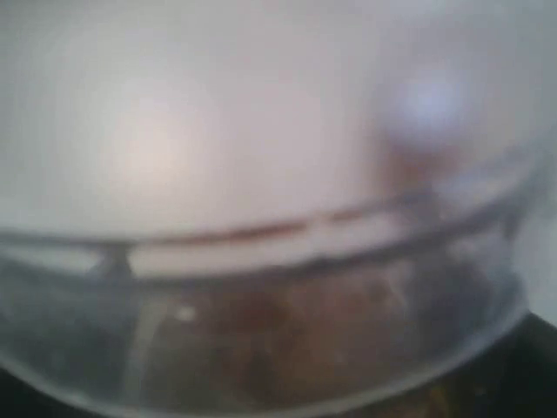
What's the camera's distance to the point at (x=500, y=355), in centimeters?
Approximately 7.4cm.
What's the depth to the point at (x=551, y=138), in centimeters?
That's 34.4cm.
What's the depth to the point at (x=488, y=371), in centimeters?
I'd estimate 6.9cm.
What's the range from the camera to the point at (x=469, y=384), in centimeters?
About 6.7cm from the camera.
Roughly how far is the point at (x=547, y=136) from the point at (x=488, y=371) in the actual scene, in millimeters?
Estimated: 341mm.
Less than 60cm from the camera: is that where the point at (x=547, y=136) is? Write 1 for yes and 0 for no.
1
